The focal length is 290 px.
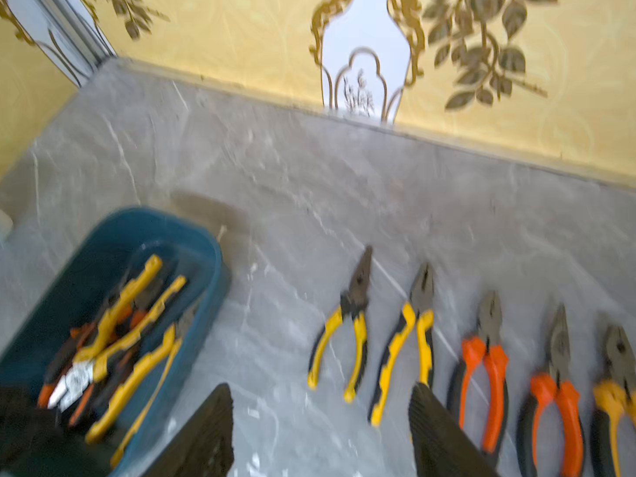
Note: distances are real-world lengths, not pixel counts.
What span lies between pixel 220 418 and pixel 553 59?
18.16 inches

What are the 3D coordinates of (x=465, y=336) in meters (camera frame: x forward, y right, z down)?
(0.335, 0.165, 0.102)

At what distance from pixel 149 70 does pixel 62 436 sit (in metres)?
0.554

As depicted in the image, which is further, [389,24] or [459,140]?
[459,140]

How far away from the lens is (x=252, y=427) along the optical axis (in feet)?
1.010

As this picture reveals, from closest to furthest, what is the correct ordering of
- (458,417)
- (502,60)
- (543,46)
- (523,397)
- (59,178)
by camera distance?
(458,417)
(523,397)
(543,46)
(502,60)
(59,178)

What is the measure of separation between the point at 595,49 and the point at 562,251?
0.213m

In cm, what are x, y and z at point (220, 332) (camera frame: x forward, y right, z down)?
(34.8, -11.4, 10.3)

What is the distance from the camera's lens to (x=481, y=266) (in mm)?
368

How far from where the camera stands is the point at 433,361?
12.45 inches

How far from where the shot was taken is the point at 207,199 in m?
0.425

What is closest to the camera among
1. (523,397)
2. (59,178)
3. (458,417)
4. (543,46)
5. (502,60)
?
(458,417)

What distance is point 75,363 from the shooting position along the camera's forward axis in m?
0.312

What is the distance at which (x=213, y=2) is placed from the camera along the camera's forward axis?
45.1 centimetres

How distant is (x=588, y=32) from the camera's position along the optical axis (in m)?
0.309

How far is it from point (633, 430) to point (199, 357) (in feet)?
1.467

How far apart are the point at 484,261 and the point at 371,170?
188mm

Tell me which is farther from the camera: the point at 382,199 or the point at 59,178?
the point at 59,178

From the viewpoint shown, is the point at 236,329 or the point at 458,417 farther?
the point at 236,329

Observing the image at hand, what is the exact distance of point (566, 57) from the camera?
334mm

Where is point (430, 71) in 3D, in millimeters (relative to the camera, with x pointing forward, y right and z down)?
(407, 157, -216)

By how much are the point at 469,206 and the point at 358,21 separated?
277 mm

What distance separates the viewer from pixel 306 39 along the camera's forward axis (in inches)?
17.46
